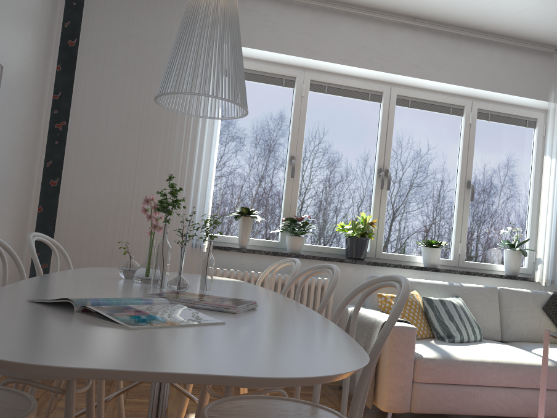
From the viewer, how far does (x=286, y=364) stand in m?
0.89

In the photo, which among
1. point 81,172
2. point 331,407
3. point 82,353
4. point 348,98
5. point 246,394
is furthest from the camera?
point 348,98

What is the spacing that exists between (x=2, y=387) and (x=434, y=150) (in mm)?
3972

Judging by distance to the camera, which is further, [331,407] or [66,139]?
[66,139]

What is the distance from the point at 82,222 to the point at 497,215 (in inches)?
135

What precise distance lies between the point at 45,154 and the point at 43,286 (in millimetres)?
2464

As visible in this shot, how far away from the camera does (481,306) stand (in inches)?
158

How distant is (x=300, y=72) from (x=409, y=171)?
4.05 ft

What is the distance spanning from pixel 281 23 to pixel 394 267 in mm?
2083

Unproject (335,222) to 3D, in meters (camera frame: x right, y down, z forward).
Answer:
(0.47, 0.11, 4.49)

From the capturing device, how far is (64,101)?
153 inches

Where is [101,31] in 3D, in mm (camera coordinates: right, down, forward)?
(-1240, -1244, 3866)

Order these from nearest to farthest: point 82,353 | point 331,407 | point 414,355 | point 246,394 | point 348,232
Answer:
point 82,353 < point 246,394 < point 414,355 < point 331,407 < point 348,232

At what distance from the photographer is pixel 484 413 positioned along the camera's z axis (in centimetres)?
316

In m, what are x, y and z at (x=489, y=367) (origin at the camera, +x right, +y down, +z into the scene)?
(1.24, 0.93, 3.18)

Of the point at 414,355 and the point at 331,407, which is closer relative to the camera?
the point at 414,355

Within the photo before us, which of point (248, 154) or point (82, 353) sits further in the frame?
point (248, 154)

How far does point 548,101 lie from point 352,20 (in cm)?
185

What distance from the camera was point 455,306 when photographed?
3.71 m

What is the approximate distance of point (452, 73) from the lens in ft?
14.7

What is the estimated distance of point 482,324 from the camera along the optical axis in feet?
13.0

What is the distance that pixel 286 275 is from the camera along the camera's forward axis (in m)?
3.90

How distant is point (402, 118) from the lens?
4.66 m
